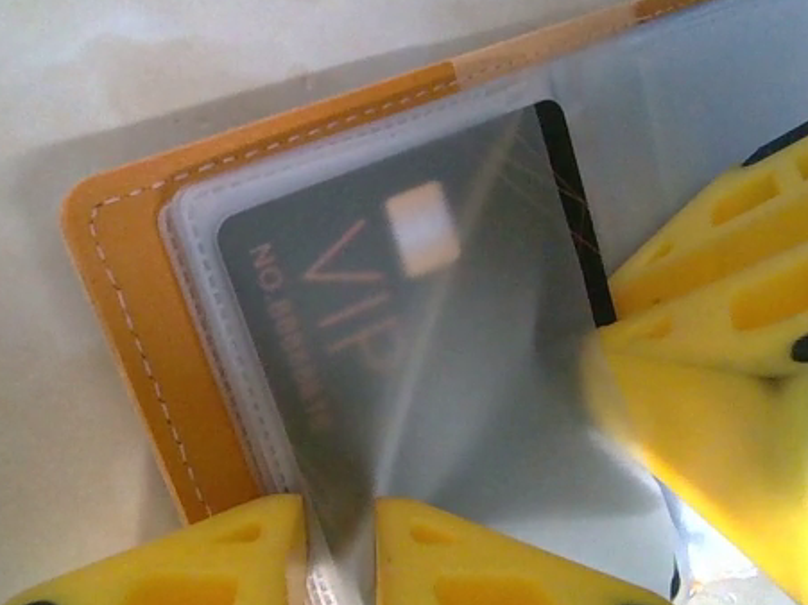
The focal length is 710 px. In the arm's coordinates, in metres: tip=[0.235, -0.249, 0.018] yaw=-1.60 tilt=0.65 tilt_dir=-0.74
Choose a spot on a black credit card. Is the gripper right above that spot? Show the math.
Black credit card: at (362, 324)
Going straight down, the gripper lands at: (336, 533)
Offset right in the image ~ 0.003 m
Offset up in the image ~ 0.028 m
Image right, in the arm's axes = (cos(yaw), sin(yaw)) = (cos(-1.60), sin(-1.60)) = (-0.029, -1.000)
Image up, in the arm's axes = (-sin(yaw), cos(yaw)) = (1.000, -0.029)
Move = offset right * image right + offset up * image up = 0.003 * (-0.029, -1.000) + 0.028 * (1.000, -0.029) = (0.028, -0.004) m
Goal = tip + move = (0.235, -0.249) + (0.028, -0.004) = (0.263, -0.253) m
Distance to move = sqrt(0.028**2 + (-0.004)**2) = 0.028 m
Lined up (within 0.02 m)? 0.028 >= 0.02, so no
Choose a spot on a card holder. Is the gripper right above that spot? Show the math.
Card holder: at (135, 324)
Going straight down, the gripper lands at: (336, 533)
Offset right in the image ~ -0.026 m
Offset up in the image ~ 0.028 m
Image right, in the arm's axes = (cos(yaw), sin(yaw)) = (cos(-1.60), sin(-1.60)) = (-0.029, -1.000)
Image up, in the arm's axes = (-sin(yaw), cos(yaw)) = (1.000, -0.029)
Move = offset right * image right + offset up * image up = -0.026 * (-0.029, -1.000) + 0.028 * (1.000, -0.029) = (0.029, 0.025) m
Goal = tip + move = (0.235, -0.249) + (0.029, 0.025) = (0.264, -0.224) m
Distance to move = sqrt(0.029**2 + 0.025**2) = 0.038 m
Lined up (within 0.02 m)? 0.038 >= 0.02, so no
